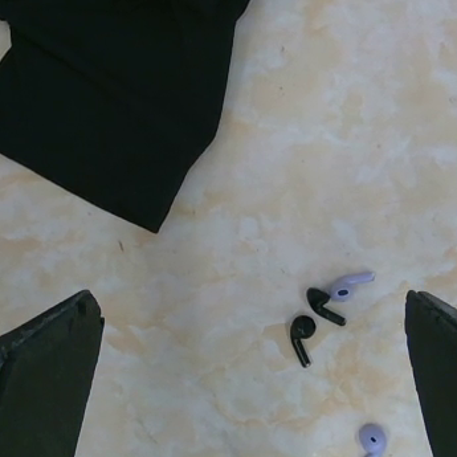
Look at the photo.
Input: Which side of the image, left or right, is nearer to the earbud near 371,436?
Output: Right
Input: Of the two upright gridlines in a rule-of-thirds overlay, which one, right or left, is closer to the earbud near 371,436?
Output: Right
